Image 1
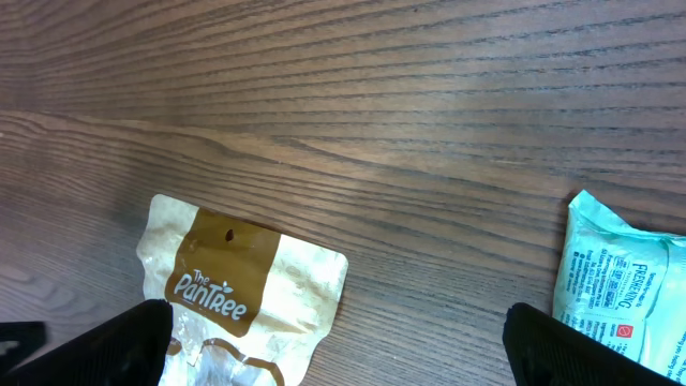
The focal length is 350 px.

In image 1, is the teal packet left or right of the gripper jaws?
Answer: Right
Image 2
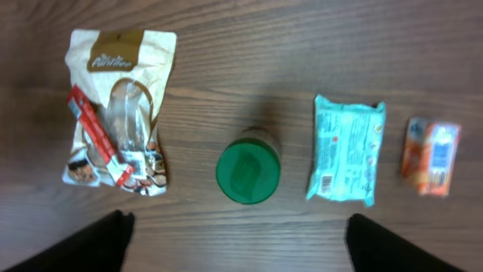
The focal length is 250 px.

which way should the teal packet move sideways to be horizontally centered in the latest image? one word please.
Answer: Left
